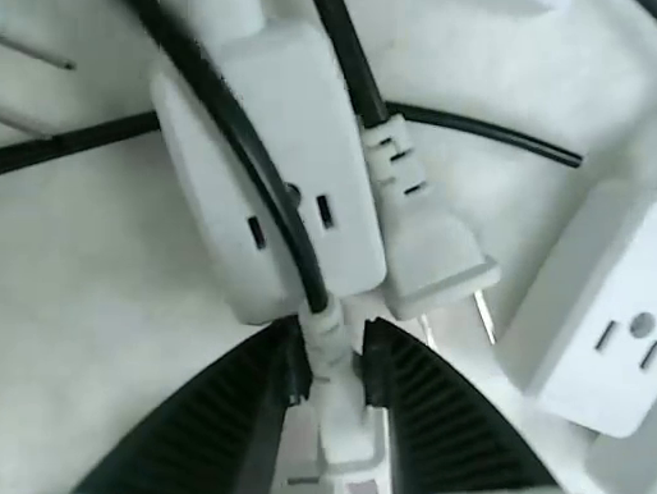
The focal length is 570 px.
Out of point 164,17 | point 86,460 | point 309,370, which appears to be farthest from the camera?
point 86,460

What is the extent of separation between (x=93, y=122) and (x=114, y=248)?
0.030 meters

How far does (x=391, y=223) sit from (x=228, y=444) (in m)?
0.061

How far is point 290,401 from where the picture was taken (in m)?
0.125

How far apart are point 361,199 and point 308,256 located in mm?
16

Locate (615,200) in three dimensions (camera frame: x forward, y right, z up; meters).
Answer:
(0.139, 0.070, 0.011)

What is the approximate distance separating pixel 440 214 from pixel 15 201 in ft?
0.320

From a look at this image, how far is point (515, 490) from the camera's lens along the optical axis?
82 mm

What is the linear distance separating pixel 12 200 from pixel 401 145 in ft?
0.295

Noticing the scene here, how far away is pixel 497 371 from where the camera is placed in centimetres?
16.4

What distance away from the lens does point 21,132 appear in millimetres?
132

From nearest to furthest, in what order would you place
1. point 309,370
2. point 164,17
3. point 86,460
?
1. point 164,17
2. point 309,370
3. point 86,460

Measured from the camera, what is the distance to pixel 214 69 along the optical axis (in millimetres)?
107

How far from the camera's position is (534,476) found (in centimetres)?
8.5

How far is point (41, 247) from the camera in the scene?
0.458 ft

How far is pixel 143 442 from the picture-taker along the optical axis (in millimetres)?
94

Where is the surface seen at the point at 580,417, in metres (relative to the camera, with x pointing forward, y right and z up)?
(0.146, 0.065, -0.044)

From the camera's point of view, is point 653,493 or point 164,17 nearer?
point 164,17

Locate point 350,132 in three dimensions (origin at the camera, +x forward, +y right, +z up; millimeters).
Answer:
(114, 4, 23)

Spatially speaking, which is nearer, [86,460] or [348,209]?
[348,209]

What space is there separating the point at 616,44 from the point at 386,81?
57mm

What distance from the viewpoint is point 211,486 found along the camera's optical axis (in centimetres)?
8.7

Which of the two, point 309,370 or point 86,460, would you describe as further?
point 86,460
